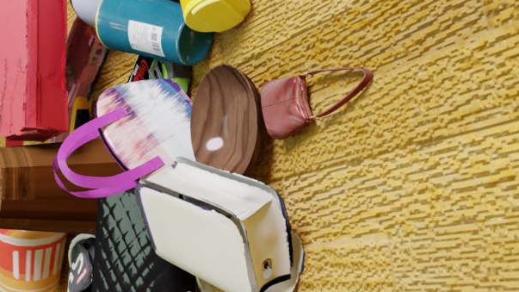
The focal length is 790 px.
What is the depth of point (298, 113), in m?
0.664
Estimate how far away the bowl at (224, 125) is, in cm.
77.8
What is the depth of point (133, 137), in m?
0.789
